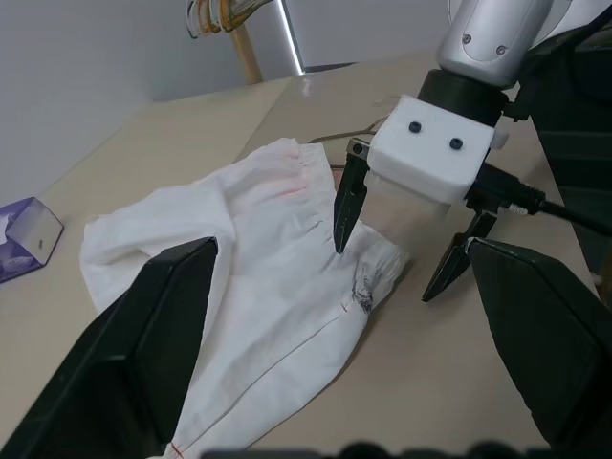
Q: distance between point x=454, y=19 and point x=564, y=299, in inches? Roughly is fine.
7

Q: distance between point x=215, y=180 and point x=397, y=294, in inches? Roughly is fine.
11

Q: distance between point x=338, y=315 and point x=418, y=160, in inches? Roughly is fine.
6

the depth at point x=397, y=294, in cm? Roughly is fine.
28

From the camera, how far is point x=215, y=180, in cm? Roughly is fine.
45

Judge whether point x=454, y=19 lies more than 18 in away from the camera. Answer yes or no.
no

